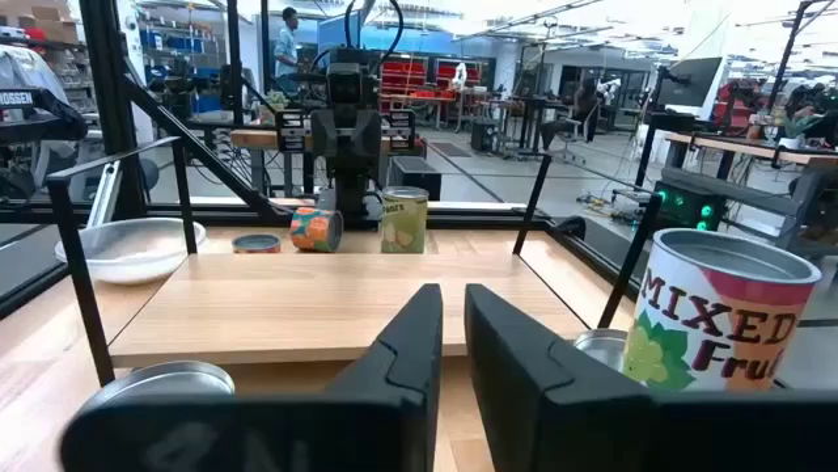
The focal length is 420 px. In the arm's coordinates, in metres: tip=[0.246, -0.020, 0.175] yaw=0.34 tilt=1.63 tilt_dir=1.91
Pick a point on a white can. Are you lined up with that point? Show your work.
White can: at (714, 329)
Where the gripper would land if lowered straight down: below the image
Error right in the image ≈ 0.120 m
Error up in the image ≈ 0.063 m
Image right, in the arm's axes = (cos(yaw), sin(yaw)) = (cos(0.34), sin(0.34)) = (0.943, 0.333)
Image up, in the arm's axes = (-sin(yaw), cos(yaw)) = (-0.333, 0.943)
Move = error right × image right + error up × image up = 0.120 × (0.943, 0.333) + 0.063 × (-0.333, 0.943) = (0.092, 0.099) m
Goal = tip + move = (0.246, -0.020) + (0.092, 0.099) = (0.338, 0.079) m
Distance to move = √(0.092² + 0.099²) = 0.135 m
Lined up (within 0.02 m)? 0.135 ≥ 0.02, so no
